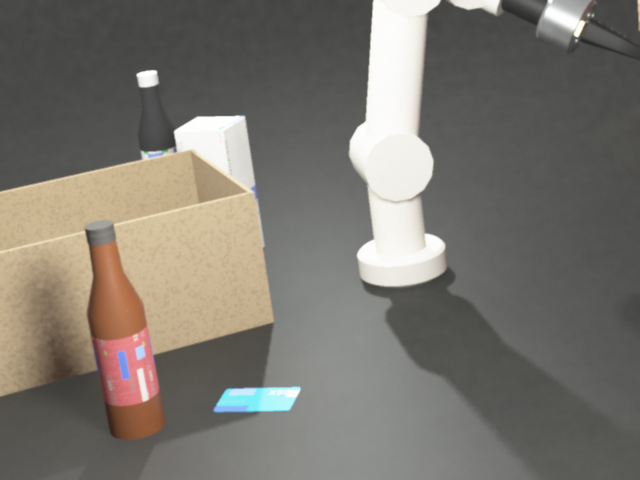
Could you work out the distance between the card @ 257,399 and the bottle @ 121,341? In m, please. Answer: 0.18 m
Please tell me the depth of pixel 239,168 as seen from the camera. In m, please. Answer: 1.93 m
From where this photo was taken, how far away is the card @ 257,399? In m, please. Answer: 1.53 m
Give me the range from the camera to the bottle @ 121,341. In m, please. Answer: 1.44 m
